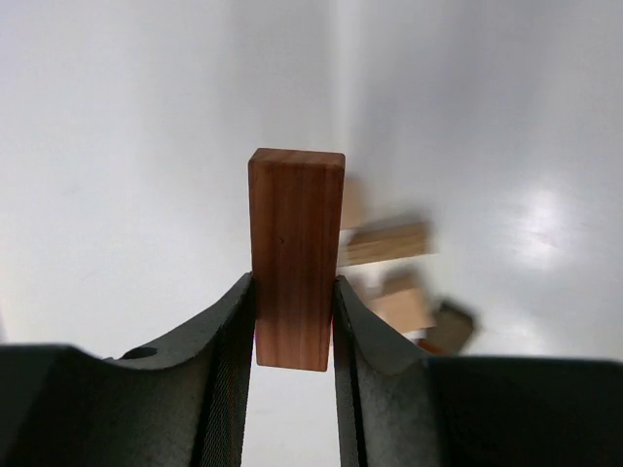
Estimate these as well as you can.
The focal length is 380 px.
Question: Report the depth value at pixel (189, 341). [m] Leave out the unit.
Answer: 0.082

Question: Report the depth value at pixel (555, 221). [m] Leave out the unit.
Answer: 0.248

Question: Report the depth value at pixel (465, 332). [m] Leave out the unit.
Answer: 0.283

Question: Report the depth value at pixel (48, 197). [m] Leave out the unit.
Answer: 0.382

